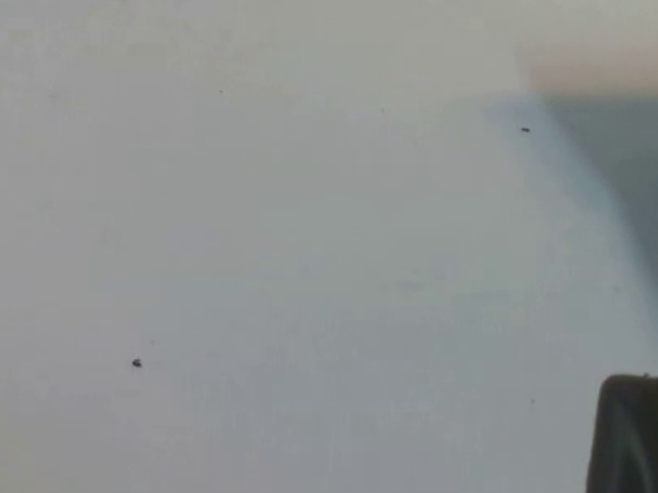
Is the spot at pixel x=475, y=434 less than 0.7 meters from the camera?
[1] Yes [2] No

1

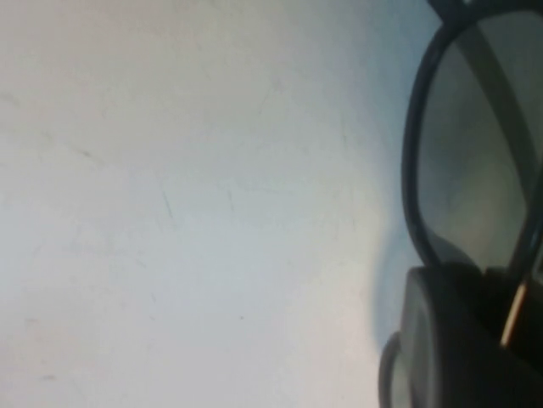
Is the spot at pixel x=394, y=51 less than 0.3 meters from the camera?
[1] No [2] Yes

2

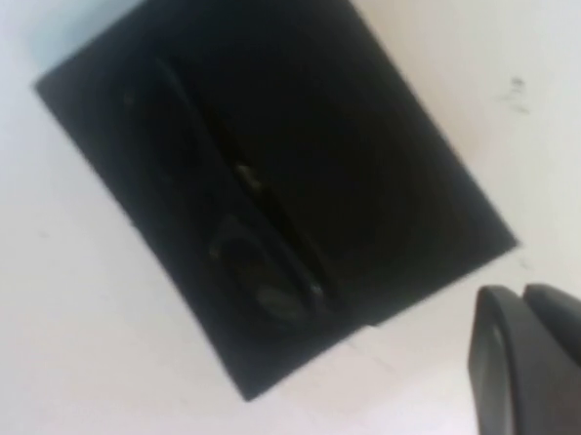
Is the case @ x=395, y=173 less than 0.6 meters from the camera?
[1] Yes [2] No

1

